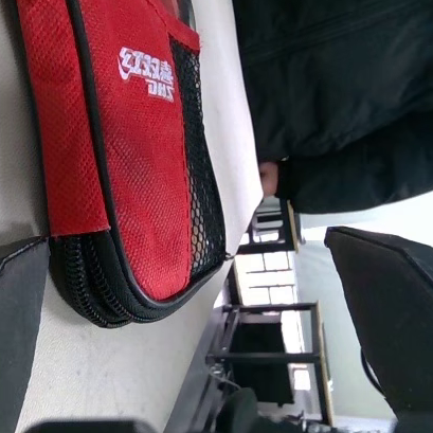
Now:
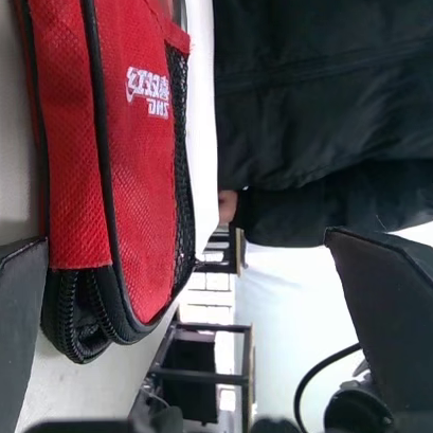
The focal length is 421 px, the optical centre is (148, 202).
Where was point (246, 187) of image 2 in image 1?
[285, 158]
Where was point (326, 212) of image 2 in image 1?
[371, 172]
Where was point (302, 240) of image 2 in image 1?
[350, 204]
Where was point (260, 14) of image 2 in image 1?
out of view
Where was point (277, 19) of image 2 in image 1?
out of view
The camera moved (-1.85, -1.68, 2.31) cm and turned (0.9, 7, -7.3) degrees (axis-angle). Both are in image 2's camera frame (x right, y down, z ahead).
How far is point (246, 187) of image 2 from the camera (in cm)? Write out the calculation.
Same point in image 1: (285, 158)
Lens distortion: small
With the camera's turn undone = (285, 158) rotated by (-0.9, -7, 7.3) degrees = (234, 180)
Parallax in x = 234 - 246 = -12 px
Pixels from centre = 234 - 148 = 86 px
Depth = (focal length * move right - pixels from centre * move ahead) / parallax = (421 * (-1.85) - 86 * 2.31) / (-12) = (-778.85 - 198.66) / (-12) = -977.51 / (-12) = 81.5 cm
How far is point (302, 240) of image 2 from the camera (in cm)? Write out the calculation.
Same point in image 1: (350, 204)
Lens distortion: small
With the camera's turn undone = (350, 204) rotated by (-0.9, -7, 7.3) degrees = (288, 232)
Parallax in x = 288 - 302 = -14 px
Pixels from centre = 288 - 148 = 140 px
Depth = (focal length * move right - pixels from centre * move ahead) / parallax = (421 * (-1.85) - 140 * 2.31) / (-14) = (-778.85 - 323.4) / (-14) = -1102.25 / (-14) = 78.7 cm
